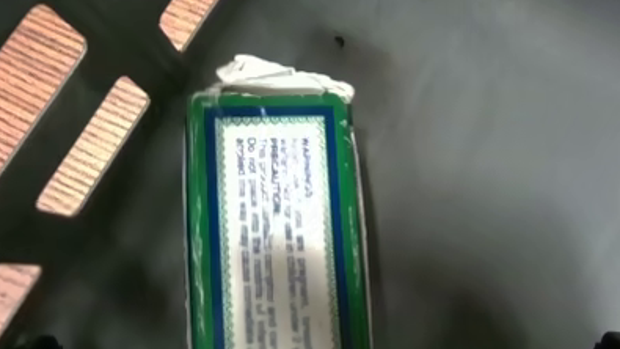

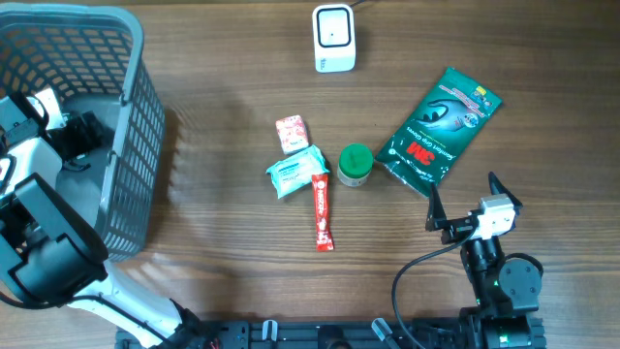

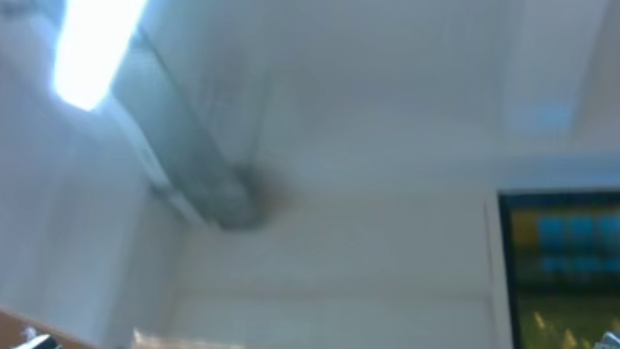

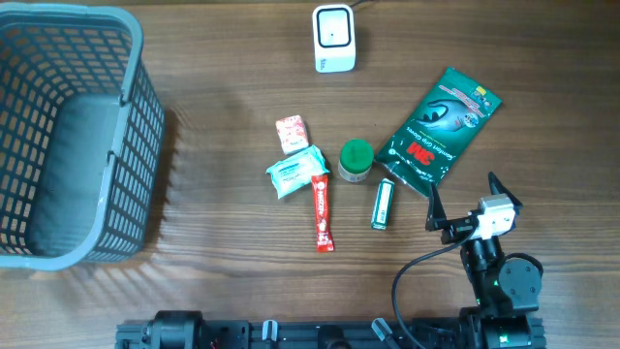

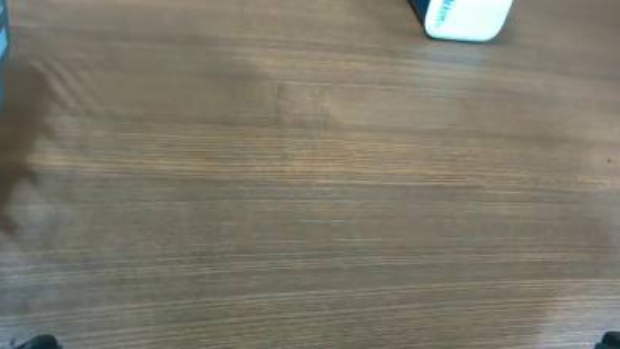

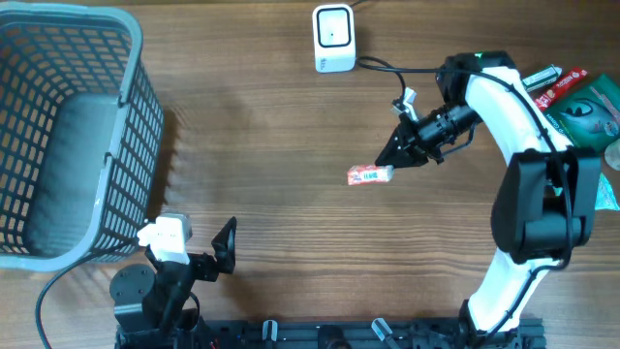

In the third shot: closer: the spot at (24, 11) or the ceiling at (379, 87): the spot at (24, 11)
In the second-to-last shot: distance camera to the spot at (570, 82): 50 centimetres
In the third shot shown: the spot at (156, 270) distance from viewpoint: 288 centimetres
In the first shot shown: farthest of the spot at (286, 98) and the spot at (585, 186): the spot at (585, 186)
